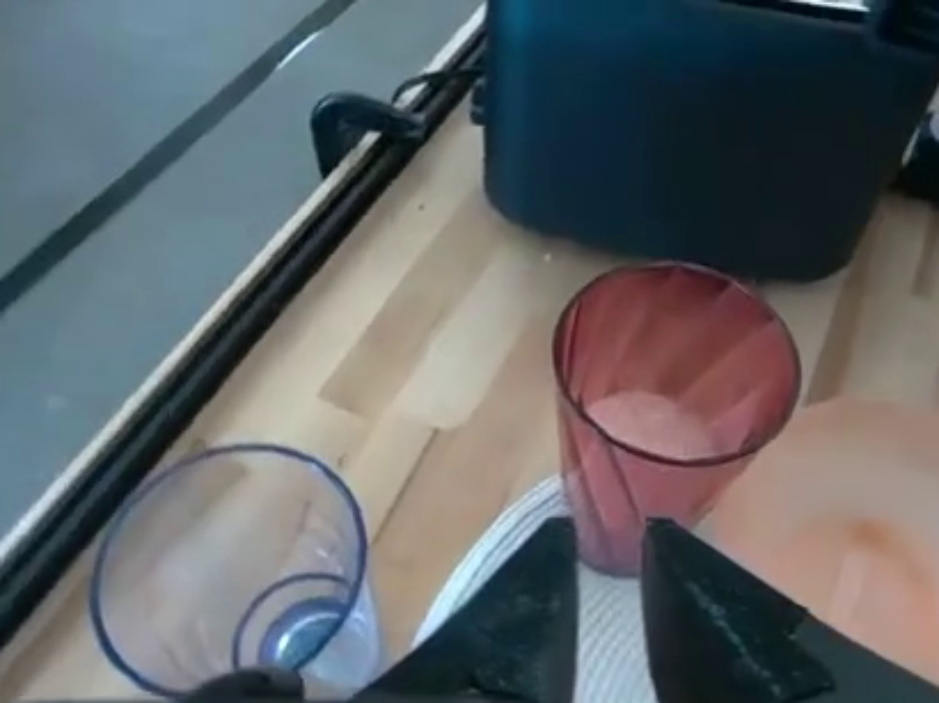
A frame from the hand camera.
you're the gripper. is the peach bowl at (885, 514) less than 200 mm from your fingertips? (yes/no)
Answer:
no
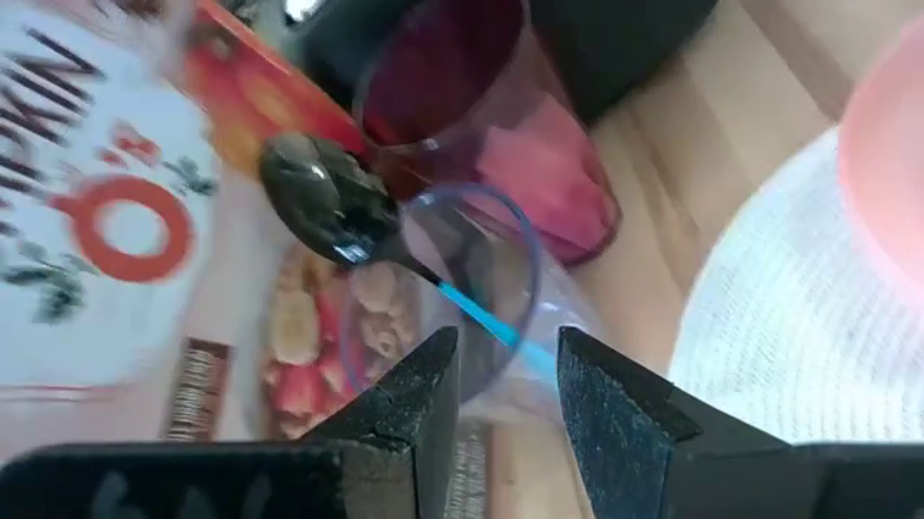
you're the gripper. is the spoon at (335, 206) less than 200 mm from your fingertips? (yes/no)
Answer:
yes
